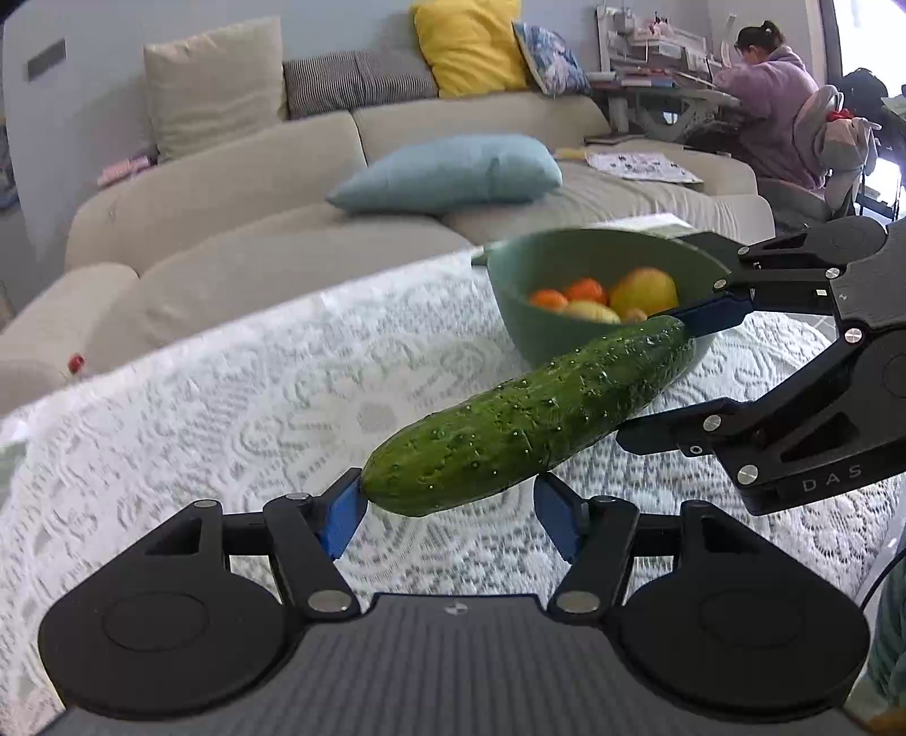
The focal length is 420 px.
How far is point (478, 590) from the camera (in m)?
0.192
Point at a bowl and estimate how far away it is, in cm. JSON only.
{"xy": [552, 259], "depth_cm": 37.6}
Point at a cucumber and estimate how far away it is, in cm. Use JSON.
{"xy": [470, 450], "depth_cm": 13.4}
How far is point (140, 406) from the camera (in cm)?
35.6
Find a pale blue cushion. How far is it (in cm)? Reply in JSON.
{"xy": [439, 177], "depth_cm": 72.1}
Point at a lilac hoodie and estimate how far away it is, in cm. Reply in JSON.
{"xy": [763, 141], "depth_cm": 105.9}
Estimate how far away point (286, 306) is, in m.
0.499
